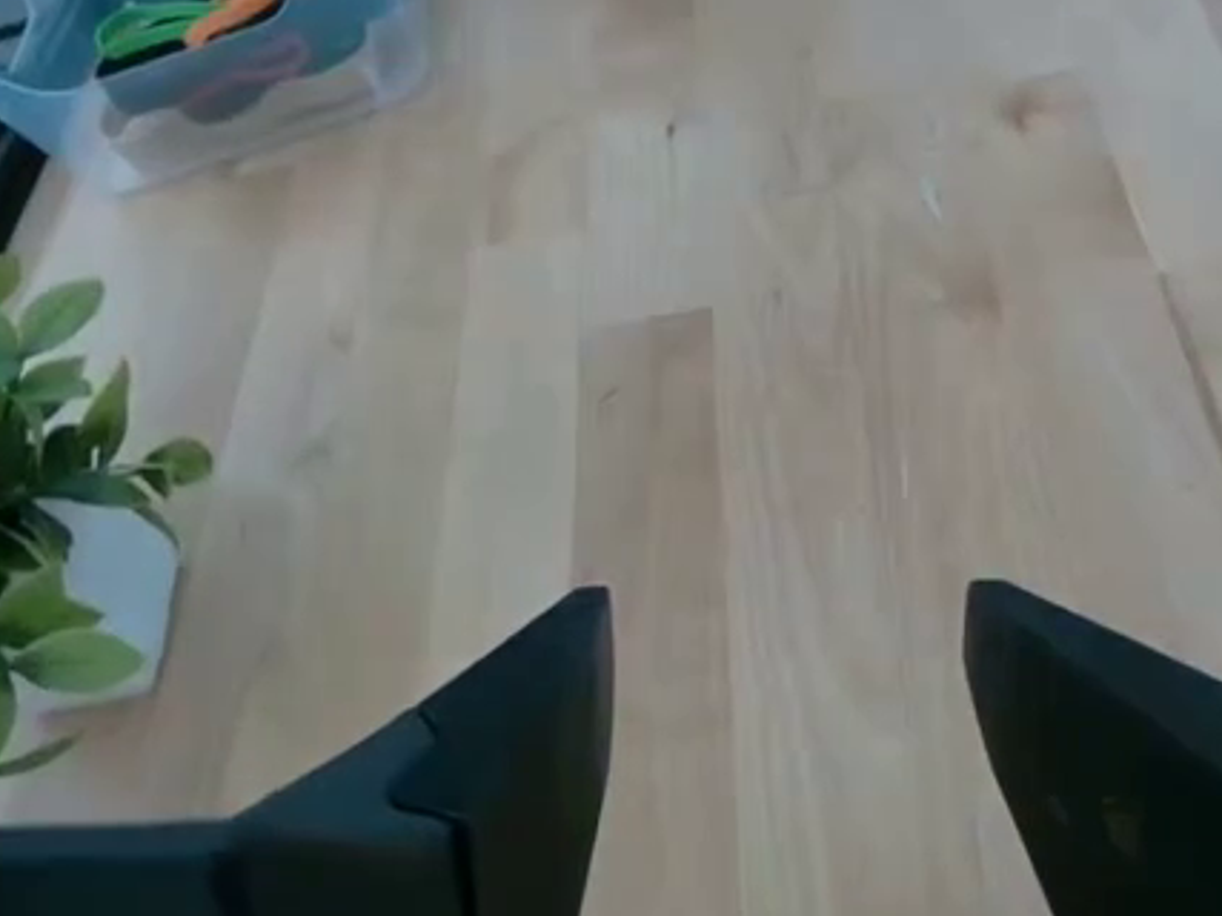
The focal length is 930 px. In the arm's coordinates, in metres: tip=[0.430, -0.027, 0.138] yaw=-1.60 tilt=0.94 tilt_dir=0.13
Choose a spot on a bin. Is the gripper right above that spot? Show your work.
Bin: at (204, 41)
Spot straight below the gripper: (866, 834)
Error right in the image ≈ -0.240 m
Error up in the image ≈ 0.312 m
Image right, in the arm's axes = (cos(yaw), sin(yaw)) = (cos(-1.60), sin(-1.60)) = (-0.029, -1.000)
Image up, in the arm's axes = (-sin(yaw), cos(yaw)) = (1.000, -0.029)
Move = error right × image right + error up × image up = -0.240 × (-0.029, -1.000) + 0.312 × (1.000, -0.029) = (0.319, 0.231) m
Target = tip + move = (0.430, -0.027) + (0.319, 0.231) = (0.749, 0.204) m
Length of the move = √(0.319² + 0.231²) = 0.394 m
Lined up (within 0.02 m)? 0.394 ≥ 0.02, so no
